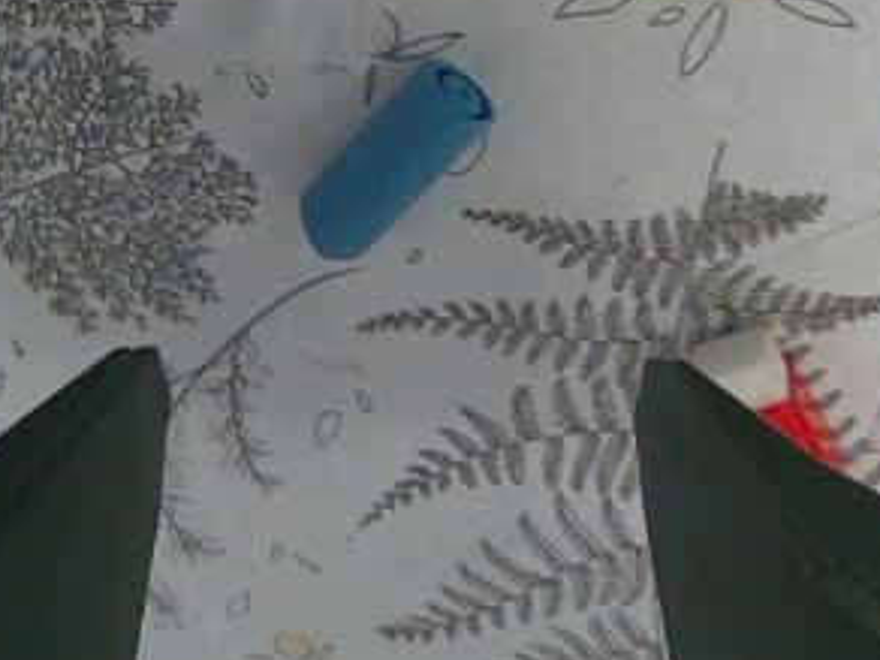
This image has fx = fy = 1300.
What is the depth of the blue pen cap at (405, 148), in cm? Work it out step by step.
True span ≈ 3.4 cm
Edges: (311, 243), (475, 79)
Span in the image = √((475 − 311)² + (243 − 79)²) = 232 px
Distance = focal length × true span ÷ span in the image = 1300 × 3.4 ÷ 232 = 19.1 cm
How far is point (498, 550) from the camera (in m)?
0.223
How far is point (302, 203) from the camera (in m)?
0.186
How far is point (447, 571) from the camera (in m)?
0.228
